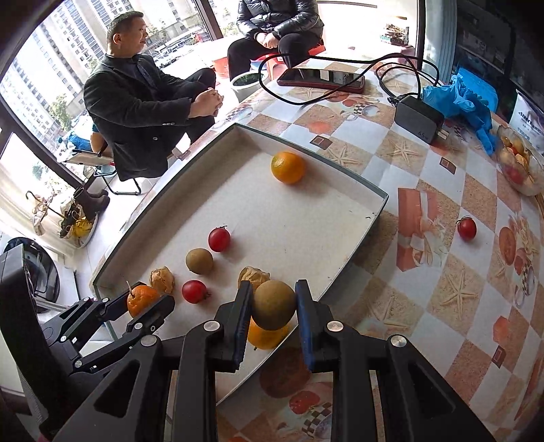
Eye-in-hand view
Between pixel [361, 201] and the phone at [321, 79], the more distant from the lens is the phone at [321, 79].
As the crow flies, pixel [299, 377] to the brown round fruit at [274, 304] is 3.9 inches.
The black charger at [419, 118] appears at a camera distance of 7.7 inches.
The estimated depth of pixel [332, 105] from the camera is 10.8 inches.
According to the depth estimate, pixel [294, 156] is 7.9 inches from the camera.
